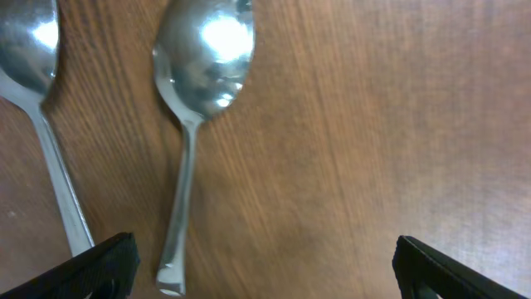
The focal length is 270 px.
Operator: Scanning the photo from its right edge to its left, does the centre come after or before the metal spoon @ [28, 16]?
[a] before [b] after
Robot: [a] before
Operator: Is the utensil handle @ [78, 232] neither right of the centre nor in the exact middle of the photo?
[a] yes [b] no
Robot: [a] yes
